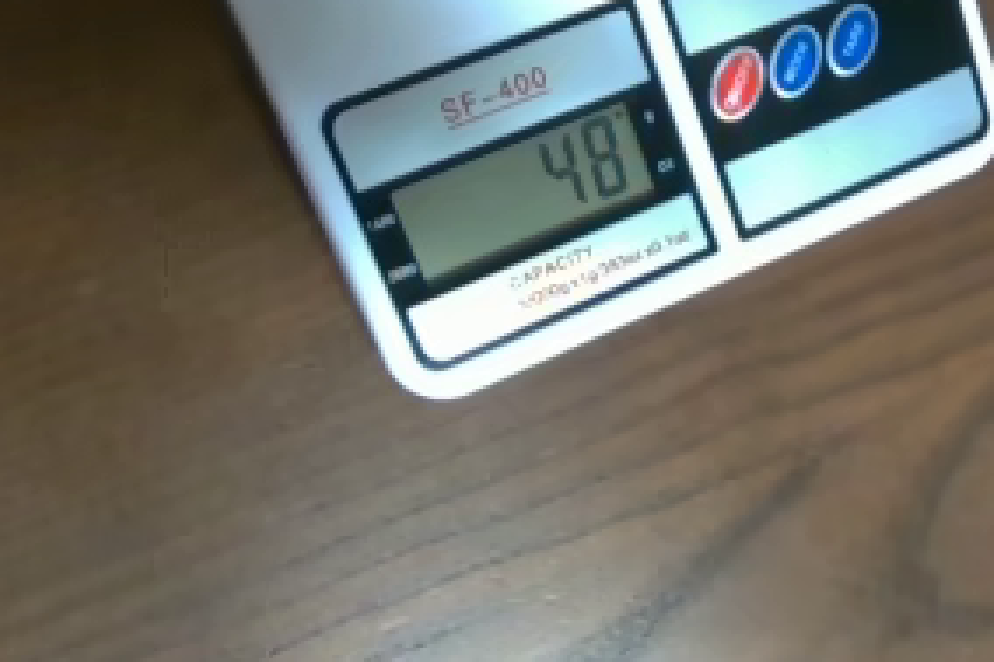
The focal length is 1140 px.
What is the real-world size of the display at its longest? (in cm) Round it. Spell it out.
five centimetres
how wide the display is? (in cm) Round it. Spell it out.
two centimetres
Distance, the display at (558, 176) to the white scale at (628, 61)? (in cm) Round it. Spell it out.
three centimetres
